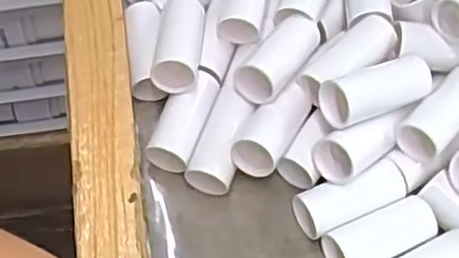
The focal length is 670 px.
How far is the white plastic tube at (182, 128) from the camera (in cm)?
31.2
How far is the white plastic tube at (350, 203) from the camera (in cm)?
29.9
